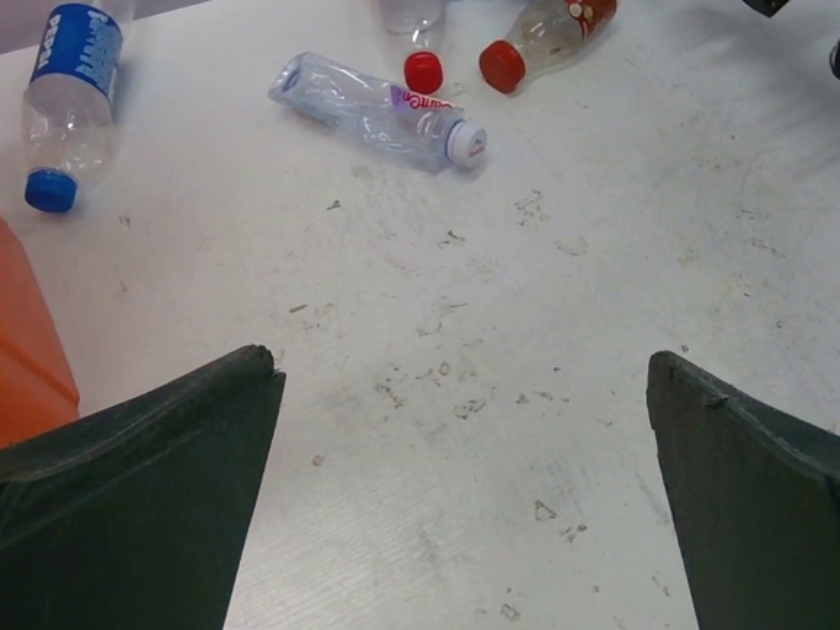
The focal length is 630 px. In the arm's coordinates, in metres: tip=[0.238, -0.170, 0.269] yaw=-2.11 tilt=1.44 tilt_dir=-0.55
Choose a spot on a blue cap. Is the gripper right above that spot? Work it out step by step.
Blue cap: at (50, 183)
Going straight down, the gripper lands at: (438, 547)
Offset right in the picture ≈ -0.287 m
Offset up in the picture ≈ 0.227 m
Picture right, in the arm's axes = (cos(yaw), sin(yaw)) = (cos(-2.11), sin(-2.11)) = (-0.513, -0.858)
Picture up, in the arm's axes = (-sin(yaw), cos(yaw)) = (0.858, -0.513)
Move = offset right · picture right + offset up · picture up = -0.287 · (-0.513, -0.858) + 0.227 · (0.858, -0.513) = (0.342, 0.130) m
New position = tip + move = (0.238, -0.170) + (0.342, 0.130) = (0.580, -0.040) m
Length of the move = √(0.342² + 0.130²) = 0.366 m
Lined up (within 0.02 m)? 0.366 ≥ 0.02, so no
